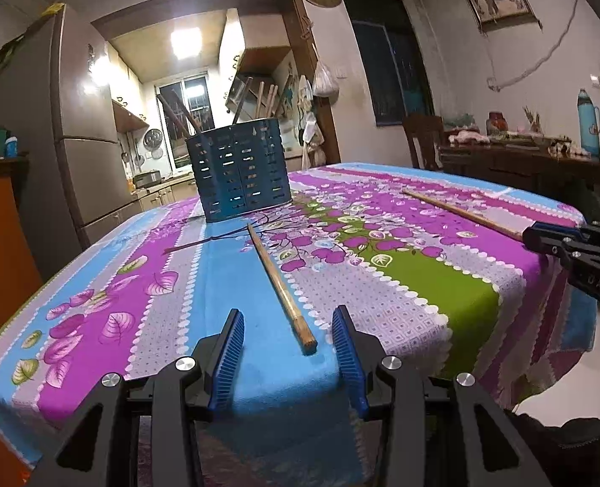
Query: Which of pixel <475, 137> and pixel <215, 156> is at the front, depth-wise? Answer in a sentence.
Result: Pixel <215, 156> is closer to the camera.
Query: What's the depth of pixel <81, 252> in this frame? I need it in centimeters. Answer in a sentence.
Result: The camera is 71.8 cm from pixel <81, 252>.
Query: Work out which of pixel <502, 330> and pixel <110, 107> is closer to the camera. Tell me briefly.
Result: Pixel <502, 330>, I think.
